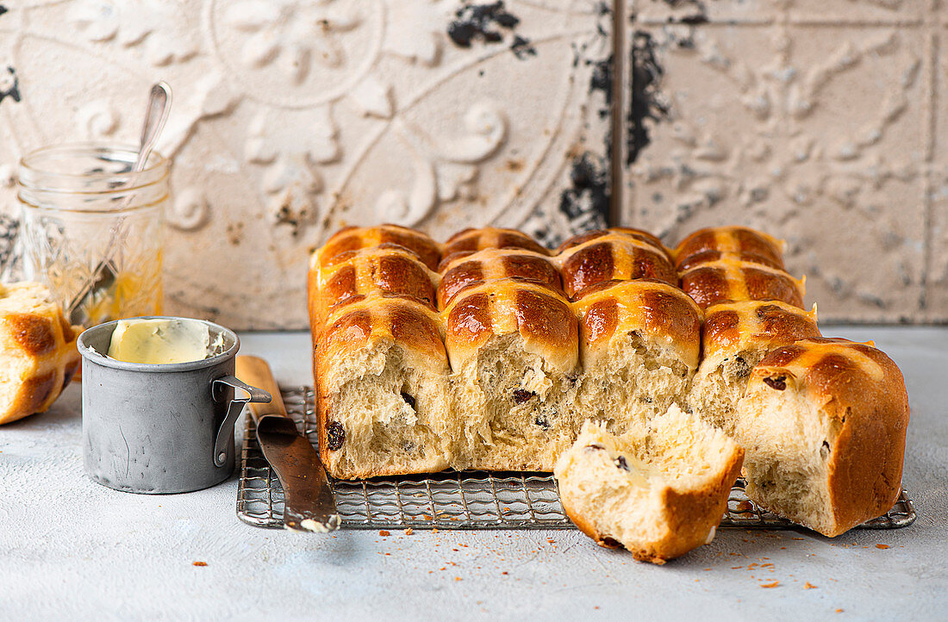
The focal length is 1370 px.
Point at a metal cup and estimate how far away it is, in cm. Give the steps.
Location: (161, 416)
Edges: (84, 418), (269, 399)
Size in pixels = sqrt((269 - 84)^2 + (418 - 399)^2) = 186 px
Real size ≈ 8.7 cm
Depth = focal length * real size / size in pixels = 1370 * 8.7 / 186 = 64.1 cm
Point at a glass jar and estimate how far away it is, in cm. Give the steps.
Location: (94, 229)
Edges: (73, 146), (119, 317)
Size in pixels = sqrt((119 - 73)^2 + (317 - 146)^2) = 177 px
Real size ≈ 10.1 cm
Depth = focal length * real size / size in pixels = 1370 * 10.1 / 177 = 78.2 cm
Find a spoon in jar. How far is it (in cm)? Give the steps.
Location: (144, 150)
Edges: (79, 322), (167, 83)
Size in pixels = sqrt((167 - 79)^2 + (322 - 83)^2) = 255 px
Real size ≈ 14.6 cm
Depth = focal length * real size / size in pixels = 1370 * 14.6 / 255 = 78.4 cm
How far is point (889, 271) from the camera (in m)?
0.893
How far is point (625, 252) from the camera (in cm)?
70.4
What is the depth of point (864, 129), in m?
0.862
